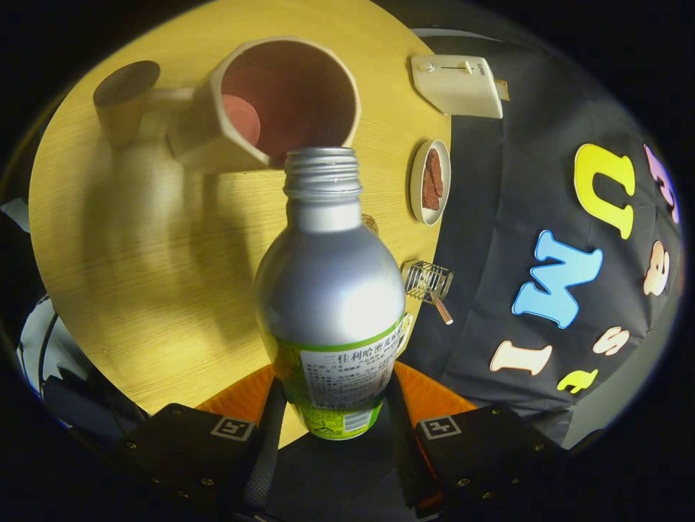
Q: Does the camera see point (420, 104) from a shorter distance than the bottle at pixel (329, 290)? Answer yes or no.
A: No.
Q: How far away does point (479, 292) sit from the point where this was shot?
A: It's 28.7 inches away.
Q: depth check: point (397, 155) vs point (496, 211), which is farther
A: It would be point (496, 211).
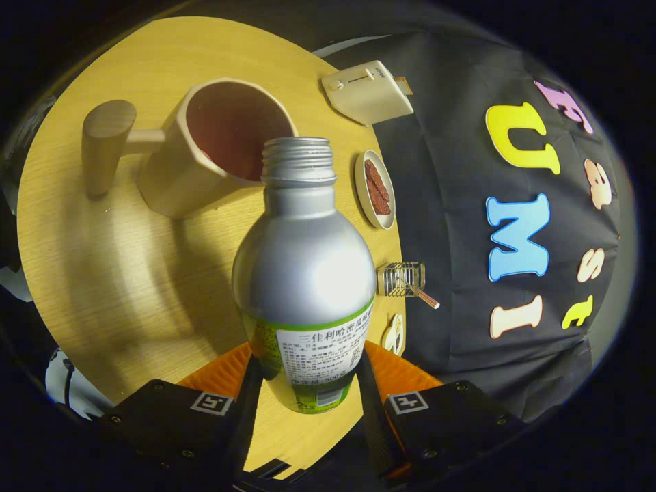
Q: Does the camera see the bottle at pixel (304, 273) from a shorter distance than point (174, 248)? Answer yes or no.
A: Yes.
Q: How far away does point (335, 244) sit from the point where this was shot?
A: It's 3.1 inches away.
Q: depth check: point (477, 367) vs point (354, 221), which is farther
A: It would be point (477, 367).
